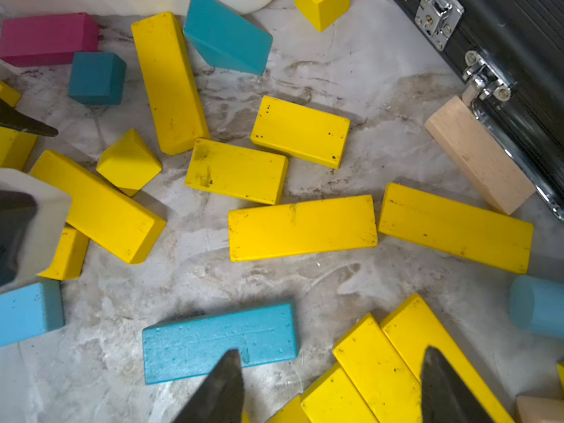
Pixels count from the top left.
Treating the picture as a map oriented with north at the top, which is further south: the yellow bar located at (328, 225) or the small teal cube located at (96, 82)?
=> the yellow bar
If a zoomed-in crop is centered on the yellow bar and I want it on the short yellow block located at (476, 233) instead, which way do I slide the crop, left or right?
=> right
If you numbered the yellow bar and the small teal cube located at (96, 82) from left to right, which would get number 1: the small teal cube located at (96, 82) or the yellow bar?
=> the small teal cube
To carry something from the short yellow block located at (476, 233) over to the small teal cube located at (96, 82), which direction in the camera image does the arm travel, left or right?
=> left
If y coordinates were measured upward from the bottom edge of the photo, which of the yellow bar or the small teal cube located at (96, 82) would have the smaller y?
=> the yellow bar
